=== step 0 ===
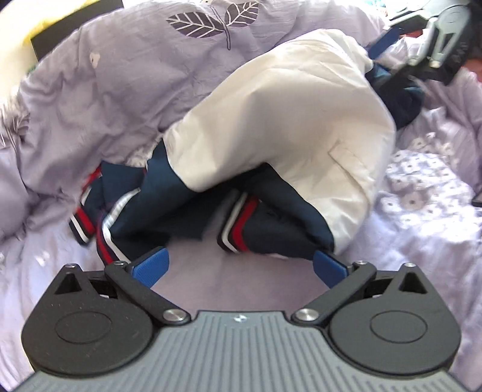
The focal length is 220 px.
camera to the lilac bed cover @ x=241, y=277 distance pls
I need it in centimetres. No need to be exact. 23 cm.
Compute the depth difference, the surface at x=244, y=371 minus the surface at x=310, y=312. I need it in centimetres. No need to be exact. -2 cm.
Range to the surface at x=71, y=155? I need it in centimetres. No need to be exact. 35 cm.
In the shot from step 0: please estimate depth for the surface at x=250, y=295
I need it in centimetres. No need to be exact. 21 cm.
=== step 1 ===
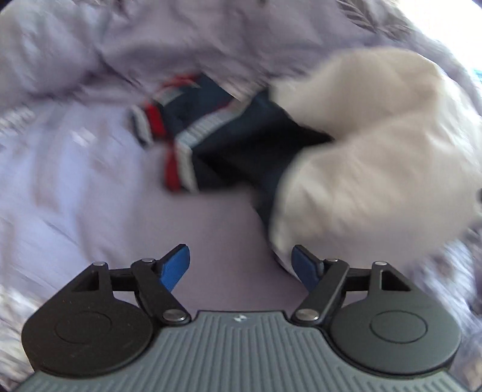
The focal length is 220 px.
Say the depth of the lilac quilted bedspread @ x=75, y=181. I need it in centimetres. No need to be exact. 24 cm.
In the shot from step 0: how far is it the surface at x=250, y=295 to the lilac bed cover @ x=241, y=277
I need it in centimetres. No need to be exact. 2 cm.
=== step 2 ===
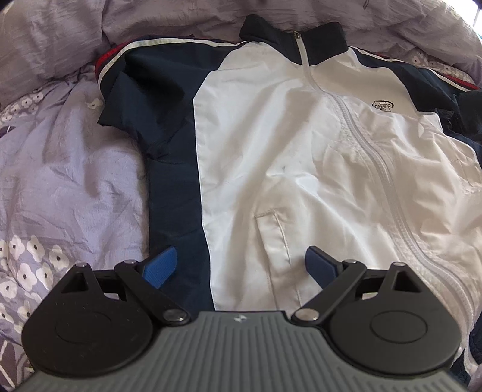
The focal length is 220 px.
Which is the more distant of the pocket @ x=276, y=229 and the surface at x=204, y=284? The pocket @ x=276, y=229.
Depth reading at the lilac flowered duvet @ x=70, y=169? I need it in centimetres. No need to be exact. 20 cm.
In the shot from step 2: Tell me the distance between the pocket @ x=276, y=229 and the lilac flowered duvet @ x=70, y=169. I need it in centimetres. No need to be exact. 24 cm.
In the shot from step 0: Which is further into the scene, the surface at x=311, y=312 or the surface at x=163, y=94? The surface at x=163, y=94.
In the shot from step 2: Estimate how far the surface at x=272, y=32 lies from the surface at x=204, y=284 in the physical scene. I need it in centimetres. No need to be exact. 41 cm.
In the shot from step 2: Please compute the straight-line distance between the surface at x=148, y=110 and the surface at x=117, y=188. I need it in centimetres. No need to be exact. 11 cm.
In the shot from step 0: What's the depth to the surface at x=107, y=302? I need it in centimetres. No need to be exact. 6 cm.
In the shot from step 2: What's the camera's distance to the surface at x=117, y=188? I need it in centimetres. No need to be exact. 20 cm.
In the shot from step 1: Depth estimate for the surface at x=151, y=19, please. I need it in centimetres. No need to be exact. 27 cm.
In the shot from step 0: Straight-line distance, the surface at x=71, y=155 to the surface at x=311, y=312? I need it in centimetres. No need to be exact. 48 cm.
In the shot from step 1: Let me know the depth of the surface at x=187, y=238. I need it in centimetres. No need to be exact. 24 cm.
